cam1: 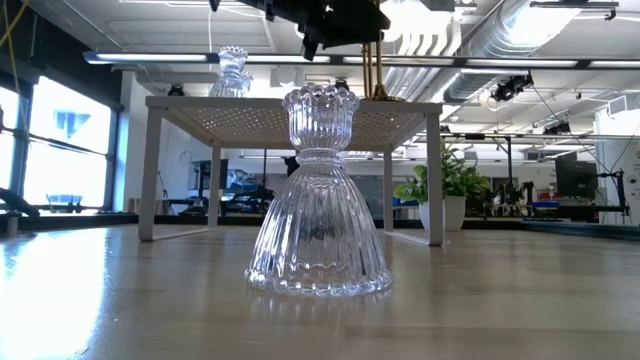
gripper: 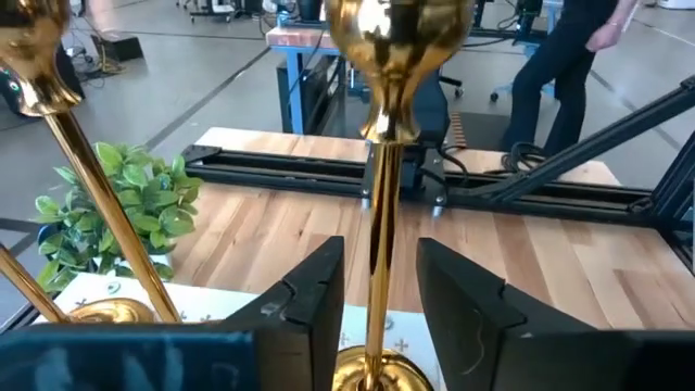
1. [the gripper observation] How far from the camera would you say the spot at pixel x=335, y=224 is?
0.501 metres
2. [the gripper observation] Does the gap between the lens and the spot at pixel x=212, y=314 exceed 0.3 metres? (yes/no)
No
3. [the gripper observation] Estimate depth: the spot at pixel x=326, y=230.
0.488 metres
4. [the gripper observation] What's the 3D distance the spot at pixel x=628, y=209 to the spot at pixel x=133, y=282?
0.615 metres
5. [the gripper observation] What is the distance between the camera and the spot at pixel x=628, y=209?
0.507 metres
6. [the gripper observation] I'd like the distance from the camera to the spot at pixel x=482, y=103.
2.930 metres
